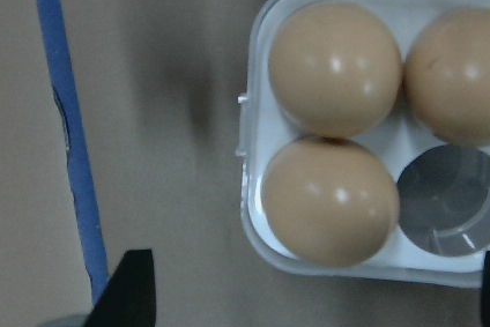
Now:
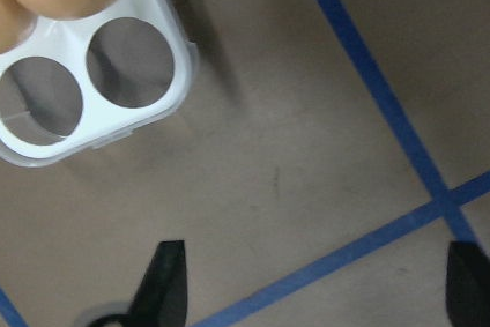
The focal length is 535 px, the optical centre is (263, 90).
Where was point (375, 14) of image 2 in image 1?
out of view
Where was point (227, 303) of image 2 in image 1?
out of view
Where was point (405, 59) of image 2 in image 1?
out of view
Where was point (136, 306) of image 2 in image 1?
on the gripper
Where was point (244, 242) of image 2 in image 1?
out of view
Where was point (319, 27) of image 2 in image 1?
out of view
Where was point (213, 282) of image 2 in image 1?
out of view
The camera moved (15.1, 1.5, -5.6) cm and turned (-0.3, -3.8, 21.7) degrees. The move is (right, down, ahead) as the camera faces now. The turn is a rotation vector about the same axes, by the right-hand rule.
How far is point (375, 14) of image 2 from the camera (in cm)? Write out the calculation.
In image 1: out of view, so can't triangulate
Depth by eye ≈ 25.8 cm
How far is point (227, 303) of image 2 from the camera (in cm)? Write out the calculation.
In image 1: out of view, so can't triangulate
Depth by eye ≈ 28.9 cm
